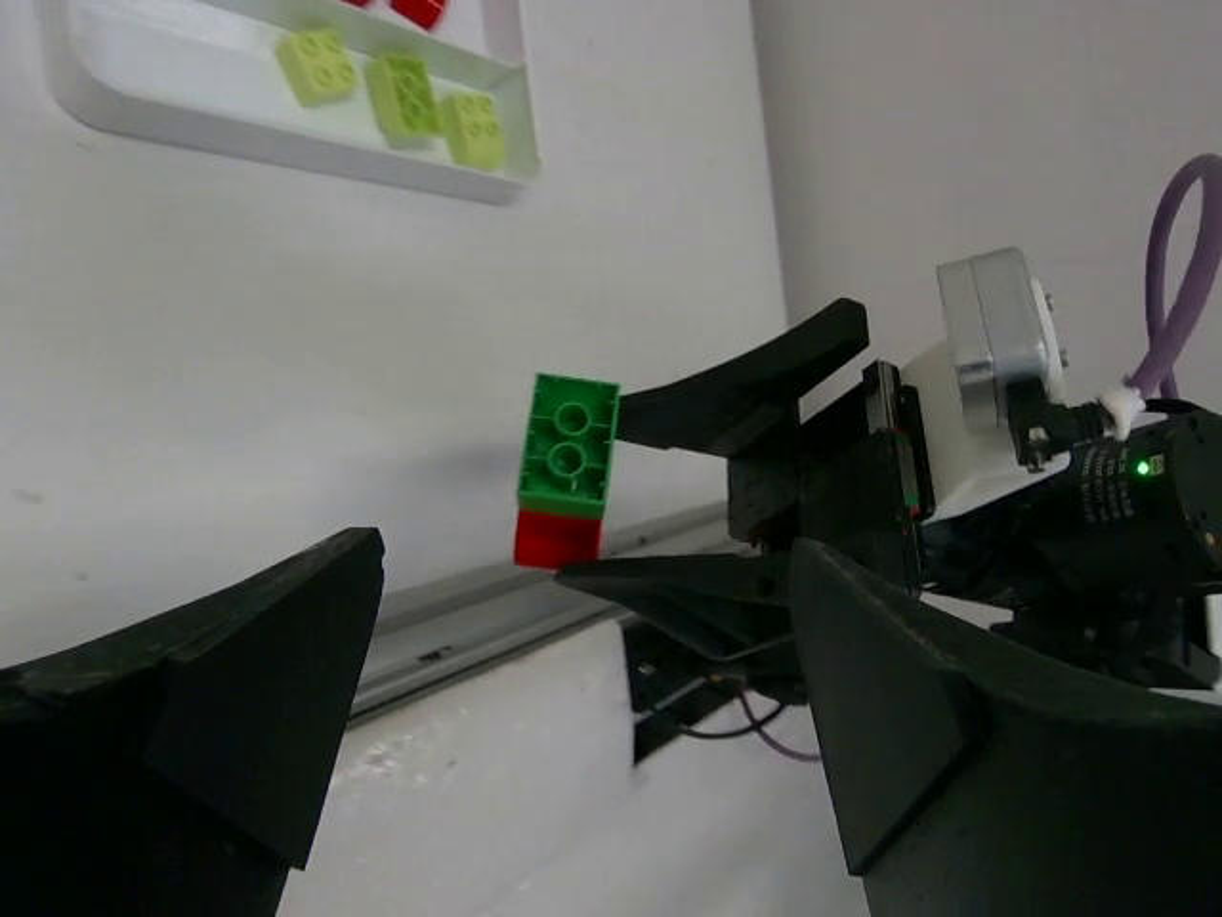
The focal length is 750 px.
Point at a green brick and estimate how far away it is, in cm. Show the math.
Location: (575, 411)
Edge pixels: (559, 515), (579, 378)
Span in pixels = √((579 - 559)² + (515 - 378)²) = 138 px
Real span ≈ 5.1 cm
Depth = focal length · real span / span in pixels = 750 · 5.1 / 138 = 27.7 cm
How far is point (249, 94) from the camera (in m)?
0.393
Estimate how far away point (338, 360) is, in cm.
42.7
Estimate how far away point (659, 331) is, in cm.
66.0
